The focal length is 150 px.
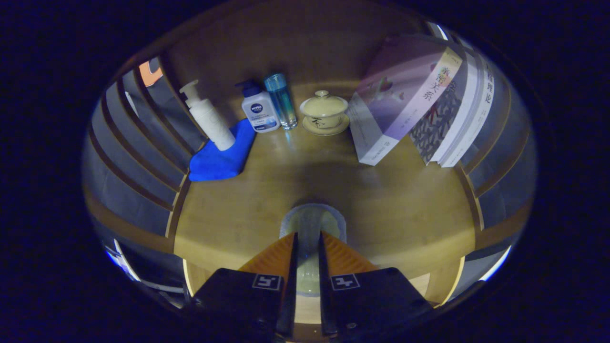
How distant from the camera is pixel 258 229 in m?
0.185

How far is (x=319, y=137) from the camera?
0.906 ft

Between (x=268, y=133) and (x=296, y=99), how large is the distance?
0.331 ft

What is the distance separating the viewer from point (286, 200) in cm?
20.8

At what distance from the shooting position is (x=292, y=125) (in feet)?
0.990

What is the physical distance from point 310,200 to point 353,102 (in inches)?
8.65

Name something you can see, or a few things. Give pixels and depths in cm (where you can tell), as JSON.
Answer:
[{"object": "pale round dish", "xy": [312, 224]}, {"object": "blue cloth", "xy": [221, 157], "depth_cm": 25.4}, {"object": "clear blue bottle", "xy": [282, 101]}, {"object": "lidded teacup", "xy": [324, 111], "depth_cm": 22.2}, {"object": "white pump bottle", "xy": [207, 119], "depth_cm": 21.6}, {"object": "wooden countertop", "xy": [391, 209], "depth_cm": 17.3}]

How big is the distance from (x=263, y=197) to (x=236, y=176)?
7.7 centimetres

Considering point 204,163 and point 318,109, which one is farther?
point 204,163

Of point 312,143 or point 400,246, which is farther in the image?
point 312,143

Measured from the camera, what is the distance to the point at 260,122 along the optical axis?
0.282 meters

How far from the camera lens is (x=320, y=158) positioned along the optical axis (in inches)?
9.61

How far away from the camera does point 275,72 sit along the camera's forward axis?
21.2 centimetres

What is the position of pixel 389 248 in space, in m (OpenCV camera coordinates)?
(0.095, 0.103, 0.142)

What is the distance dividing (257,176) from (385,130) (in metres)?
0.205

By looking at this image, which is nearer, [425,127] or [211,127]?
[425,127]

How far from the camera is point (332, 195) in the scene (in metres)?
0.201

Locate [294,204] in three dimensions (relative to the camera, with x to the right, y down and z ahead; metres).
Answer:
(-0.020, 0.048, 0.202)
